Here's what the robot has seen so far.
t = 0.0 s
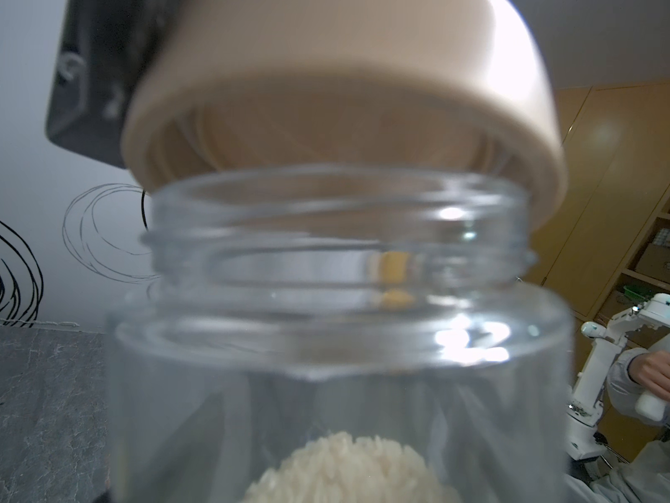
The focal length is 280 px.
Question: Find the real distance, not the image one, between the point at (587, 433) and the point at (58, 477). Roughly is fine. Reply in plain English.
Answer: Looks like 1052 mm.

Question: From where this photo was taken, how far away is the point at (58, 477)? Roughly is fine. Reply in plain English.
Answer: 334 mm, roughly.

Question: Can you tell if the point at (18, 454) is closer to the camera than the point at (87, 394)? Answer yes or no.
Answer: Yes.

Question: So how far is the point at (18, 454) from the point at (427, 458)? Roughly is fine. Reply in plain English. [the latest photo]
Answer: Straight line: 522 mm.

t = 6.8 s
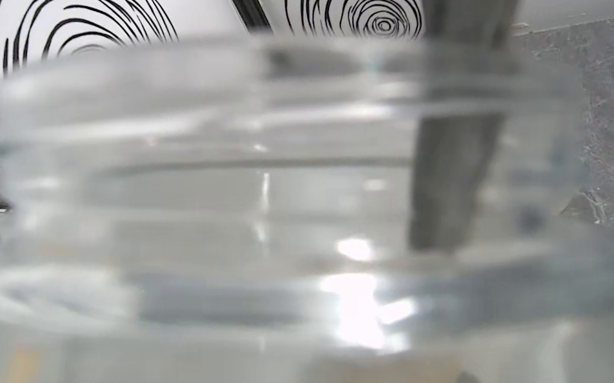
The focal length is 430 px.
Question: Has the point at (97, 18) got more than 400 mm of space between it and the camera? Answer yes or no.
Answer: Yes.

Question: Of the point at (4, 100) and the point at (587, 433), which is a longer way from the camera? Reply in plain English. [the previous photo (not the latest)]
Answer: Looks like the point at (587, 433).

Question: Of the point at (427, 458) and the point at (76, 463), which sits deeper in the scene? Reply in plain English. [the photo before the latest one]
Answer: That's the point at (76, 463).

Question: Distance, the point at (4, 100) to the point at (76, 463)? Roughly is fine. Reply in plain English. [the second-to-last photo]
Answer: About 510 mm.

